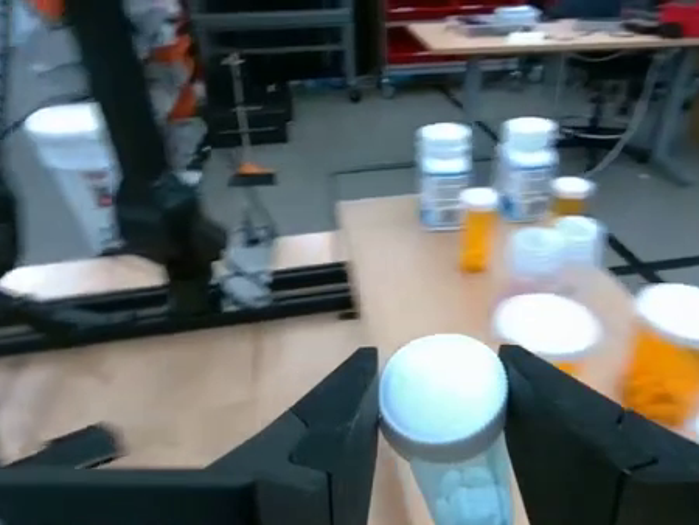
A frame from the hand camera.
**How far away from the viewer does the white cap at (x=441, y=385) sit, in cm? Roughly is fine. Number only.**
10

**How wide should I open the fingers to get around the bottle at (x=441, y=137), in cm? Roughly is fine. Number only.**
4

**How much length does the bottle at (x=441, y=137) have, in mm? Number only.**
88

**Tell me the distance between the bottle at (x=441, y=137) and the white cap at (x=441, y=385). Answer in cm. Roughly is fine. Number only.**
34

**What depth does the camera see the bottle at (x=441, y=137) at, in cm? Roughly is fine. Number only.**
41

